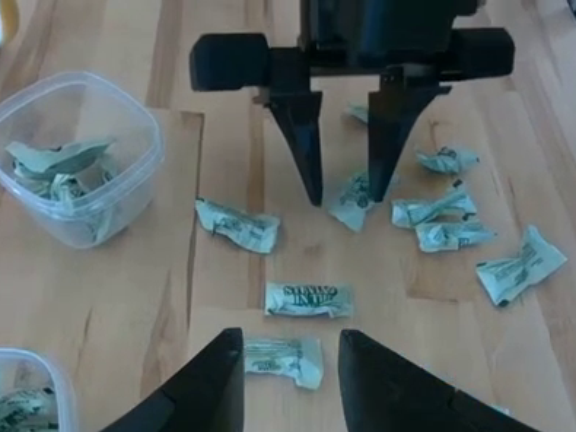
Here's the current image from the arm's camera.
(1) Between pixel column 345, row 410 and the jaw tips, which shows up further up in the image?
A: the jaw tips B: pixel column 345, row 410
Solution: A
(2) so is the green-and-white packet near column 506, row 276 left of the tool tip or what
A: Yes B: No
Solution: B
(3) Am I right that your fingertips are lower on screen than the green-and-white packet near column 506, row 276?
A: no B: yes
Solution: B
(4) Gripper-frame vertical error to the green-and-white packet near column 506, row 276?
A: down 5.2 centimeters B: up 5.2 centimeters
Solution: A
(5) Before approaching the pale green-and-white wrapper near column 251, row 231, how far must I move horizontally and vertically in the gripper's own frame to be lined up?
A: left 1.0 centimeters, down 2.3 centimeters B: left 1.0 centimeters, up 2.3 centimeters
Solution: A
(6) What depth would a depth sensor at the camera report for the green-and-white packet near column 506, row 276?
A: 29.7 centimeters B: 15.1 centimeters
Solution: A
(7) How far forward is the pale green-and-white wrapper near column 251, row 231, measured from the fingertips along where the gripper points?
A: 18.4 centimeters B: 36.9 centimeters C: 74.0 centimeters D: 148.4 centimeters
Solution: A
